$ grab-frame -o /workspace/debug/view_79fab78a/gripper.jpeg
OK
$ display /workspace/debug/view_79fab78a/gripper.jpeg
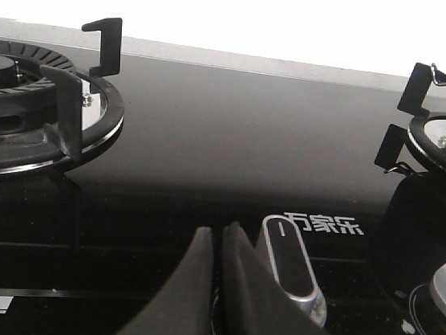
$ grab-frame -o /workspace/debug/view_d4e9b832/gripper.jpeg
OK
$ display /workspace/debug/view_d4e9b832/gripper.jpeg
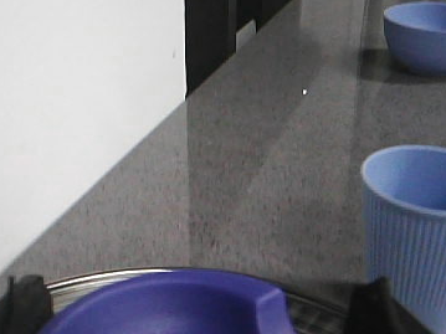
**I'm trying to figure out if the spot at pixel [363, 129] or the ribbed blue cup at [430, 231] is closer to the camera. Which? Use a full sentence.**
In this photo, of the spot at pixel [363, 129] and the ribbed blue cup at [430, 231], the one closer to the camera is the ribbed blue cup at [430, 231].

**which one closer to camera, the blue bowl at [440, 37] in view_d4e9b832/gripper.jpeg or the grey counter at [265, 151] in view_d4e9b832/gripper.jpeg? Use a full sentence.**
Between the blue bowl at [440, 37] in view_d4e9b832/gripper.jpeg and the grey counter at [265, 151] in view_d4e9b832/gripper.jpeg, the one more in the foreground is the grey counter.

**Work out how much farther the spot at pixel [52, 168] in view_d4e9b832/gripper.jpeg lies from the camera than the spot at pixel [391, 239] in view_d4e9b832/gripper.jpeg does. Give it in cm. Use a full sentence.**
The depth of the spot at pixel [52, 168] in view_d4e9b832/gripper.jpeg exceeds that of the spot at pixel [391, 239] in view_d4e9b832/gripper.jpeg by 12.9 cm.

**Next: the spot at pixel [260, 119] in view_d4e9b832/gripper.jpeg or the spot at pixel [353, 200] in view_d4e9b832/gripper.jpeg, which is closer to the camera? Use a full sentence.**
Between the spot at pixel [260, 119] in view_d4e9b832/gripper.jpeg and the spot at pixel [353, 200] in view_d4e9b832/gripper.jpeg, the one more in the foreground is the spot at pixel [353, 200] in view_d4e9b832/gripper.jpeg.

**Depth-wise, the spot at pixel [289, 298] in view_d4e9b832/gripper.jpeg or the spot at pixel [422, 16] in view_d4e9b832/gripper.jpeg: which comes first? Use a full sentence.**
Comparing how far the spot at pixel [289, 298] in view_d4e9b832/gripper.jpeg and the spot at pixel [422, 16] in view_d4e9b832/gripper.jpeg are from the camera, the nearer is the spot at pixel [289, 298] in view_d4e9b832/gripper.jpeg.

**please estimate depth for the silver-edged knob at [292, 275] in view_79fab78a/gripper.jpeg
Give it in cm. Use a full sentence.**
The silver-edged knob at [292, 275] in view_79fab78a/gripper.jpeg appears at a camera distance of 15.1 cm.

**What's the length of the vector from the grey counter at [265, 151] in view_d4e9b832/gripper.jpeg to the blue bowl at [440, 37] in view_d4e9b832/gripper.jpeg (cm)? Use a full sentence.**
The segment joining the grey counter at [265, 151] in view_d4e9b832/gripper.jpeg and the blue bowl at [440, 37] in view_d4e9b832/gripper.jpeg has a length of 28.6 cm.

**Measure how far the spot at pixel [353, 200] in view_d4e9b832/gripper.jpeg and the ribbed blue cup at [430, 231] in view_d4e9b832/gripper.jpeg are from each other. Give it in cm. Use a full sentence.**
The distance of the spot at pixel [353, 200] in view_d4e9b832/gripper.jpeg from the ribbed blue cup at [430, 231] in view_d4e9b832/gripper.jpeg is about 20.3 cm.

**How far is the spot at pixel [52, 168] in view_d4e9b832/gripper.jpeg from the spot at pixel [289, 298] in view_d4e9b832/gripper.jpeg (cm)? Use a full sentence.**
Between the spot at pixel [52, 168] in view_d4e9b832/gripper.jpeg and the spot at pixel [289, 298] in view_d4e9b832/gripper.jpeg, the distance is 34.5 cm.

